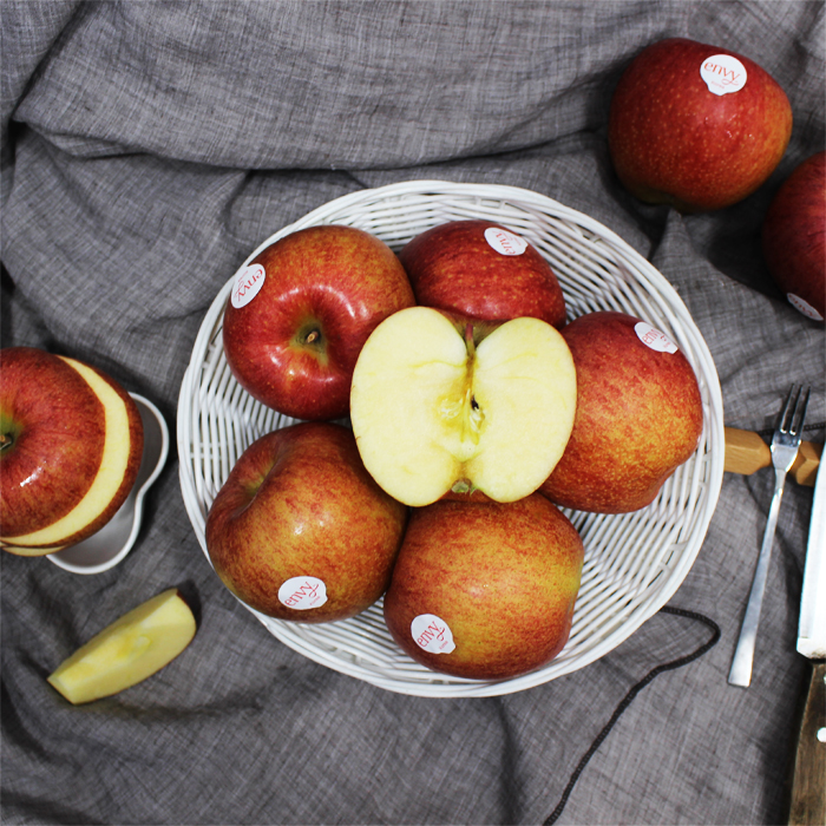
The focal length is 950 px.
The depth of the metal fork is 43 centimeters.
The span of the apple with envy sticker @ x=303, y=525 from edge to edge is 8 centimeters.
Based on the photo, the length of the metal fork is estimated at 14 centimeters.
